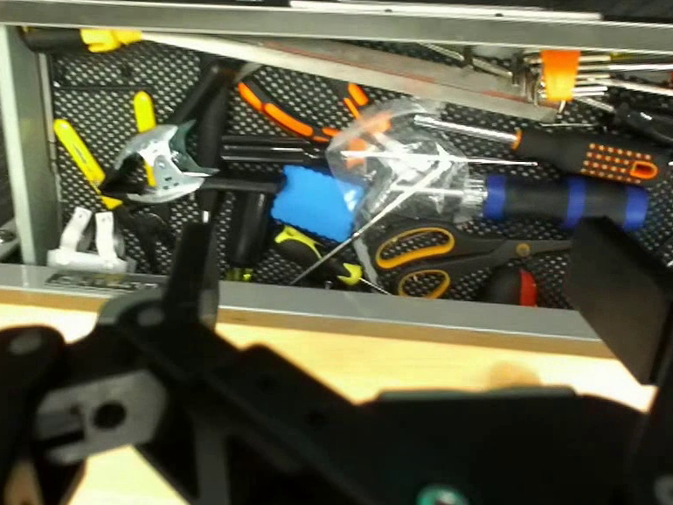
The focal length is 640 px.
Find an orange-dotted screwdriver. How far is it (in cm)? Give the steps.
Location: (586, 155)
Opposite edges: (415, 121), (667, 168)
Size in pixels = sqrt((667 - 415)^2 + (168 - 121)^2) = 256 px
Real size: about 20.8 cm
Distance = focal length * real size / size in pixels = 640 * 20.8 / 256 = 52.0 cm
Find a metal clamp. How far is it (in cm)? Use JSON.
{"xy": [161, 163], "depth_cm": 52.4}
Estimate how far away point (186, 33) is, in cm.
49.6
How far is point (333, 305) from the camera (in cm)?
52.1
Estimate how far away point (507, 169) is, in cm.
53.4
